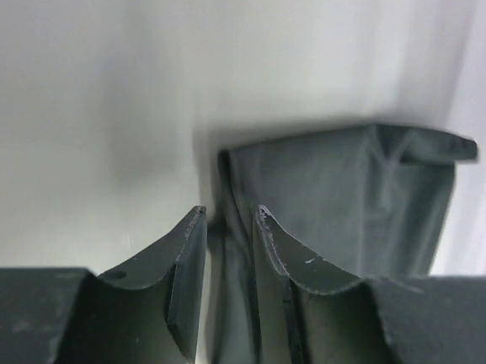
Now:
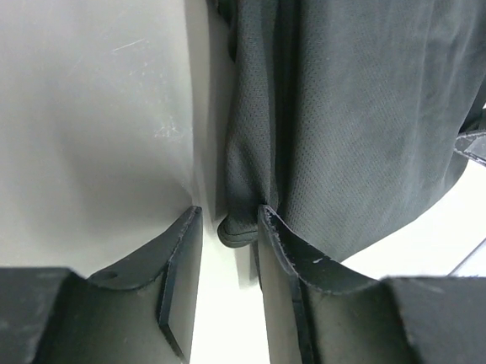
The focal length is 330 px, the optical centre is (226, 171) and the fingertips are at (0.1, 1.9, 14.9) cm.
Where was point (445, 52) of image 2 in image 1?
[381, 227]
